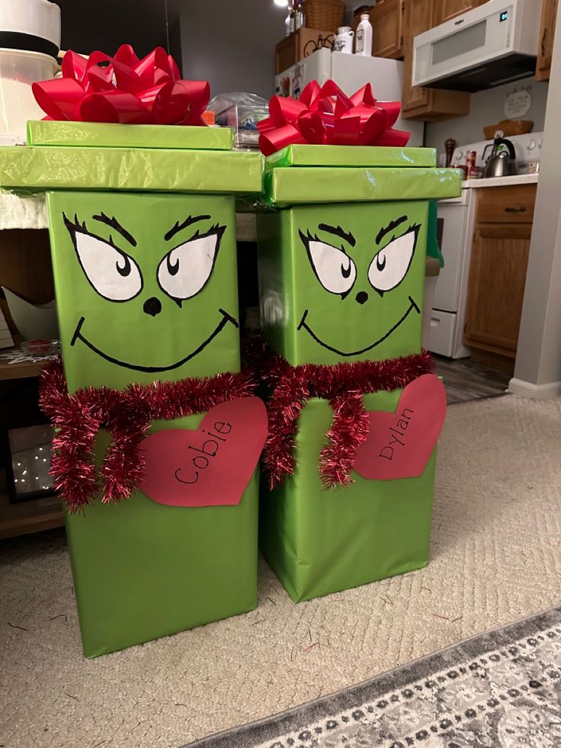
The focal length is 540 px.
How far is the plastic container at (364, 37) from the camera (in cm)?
335.2
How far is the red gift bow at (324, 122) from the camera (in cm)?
96.8
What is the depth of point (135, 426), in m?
0.850
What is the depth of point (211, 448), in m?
0.942
